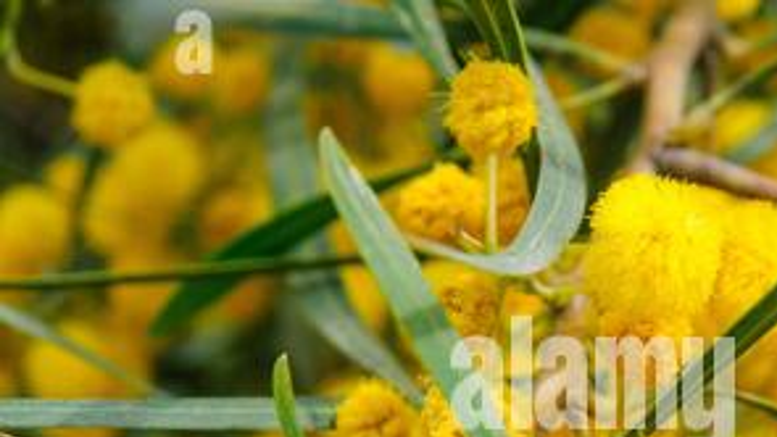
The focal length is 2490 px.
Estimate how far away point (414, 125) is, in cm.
33.7
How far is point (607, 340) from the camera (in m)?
0.217
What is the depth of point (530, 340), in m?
0.225
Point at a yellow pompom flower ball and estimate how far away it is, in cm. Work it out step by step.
Position in the image: (651, 254)
Opposite edges: (630, 333), (670, 180)
Size in the image = sqrt((670 - 630)^2 + (333 - 180)^2) = 158 px
Physical size ≈ 1.3 cm
Distance = focal length * physical size / size in the image = 2490 * 1.3 / 158 = 20.5 cm
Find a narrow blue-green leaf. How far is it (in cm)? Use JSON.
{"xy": [433, 346], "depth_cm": 19.0}
